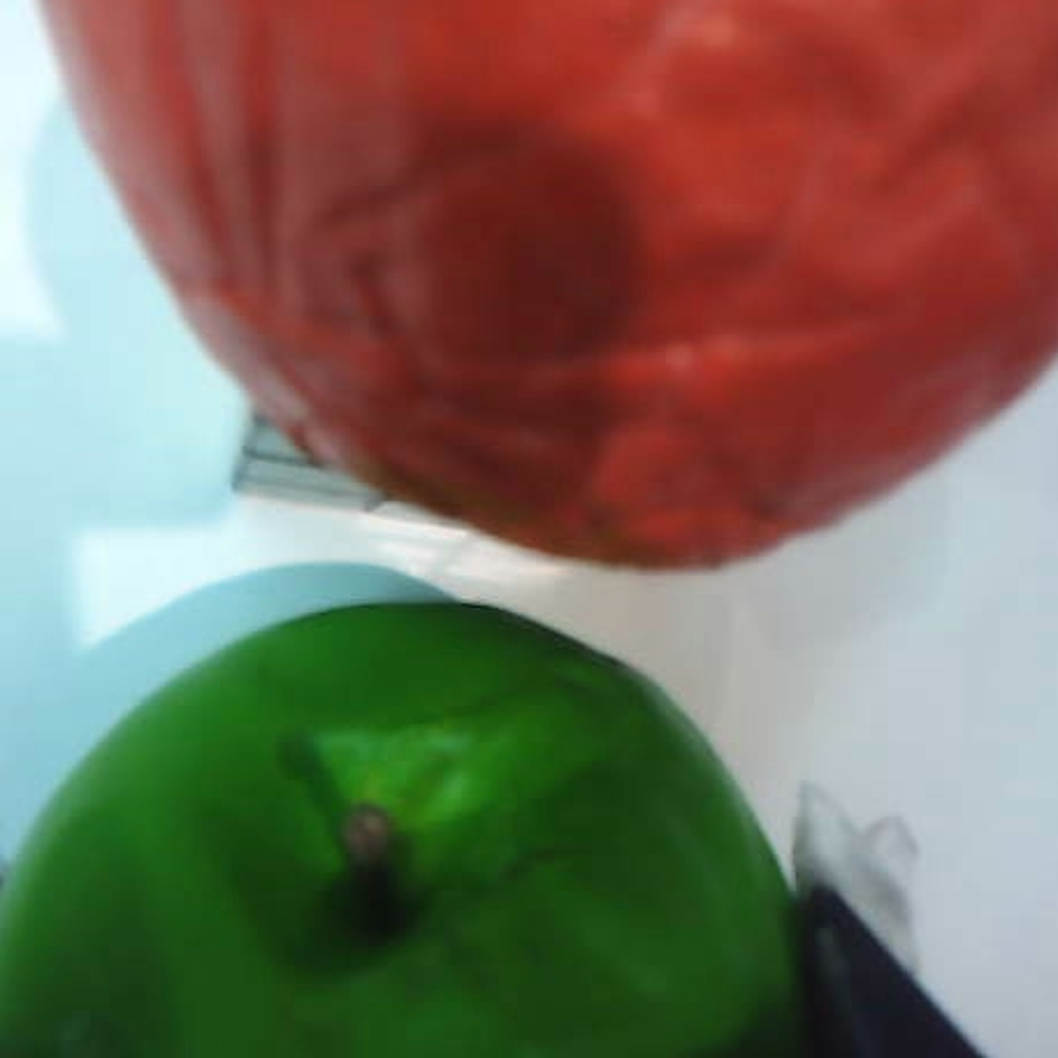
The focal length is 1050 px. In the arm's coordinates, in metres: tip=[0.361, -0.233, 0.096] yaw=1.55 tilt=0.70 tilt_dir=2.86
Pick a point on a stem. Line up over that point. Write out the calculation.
Stem: pixel (365, 831)
Going straight down, the gripper lands at: (397, 925)
Gap right in the picture ≈ -0.004 m
Gap up in the picture ≈ 0.008 m
Picture right, in the arm's axes = (cos(yaw), sin(yaw)) = (cos(1.55), sin(1.55)) = (0.021, 1.000)
Picture up, in the arm's axes = (-sin(yaw), cos(yaw)) = (-1.000, 0.021)
Move = gap right × picture right + gap up × picture up = -0.004 × (0.021, 1.000) + 0.008 × (-1.000, 0.021) = (-0.008, -0.004) m
Target = tip + move = (0.361, -0.233) + (-0.008, -0.004) = (0.353, -0.237) m
Distance to move = √((-0.008)² + (-0.004)²) = 0.009 m
Already lined up (within 0.02 m)? 0.009 < 0.02, so yes
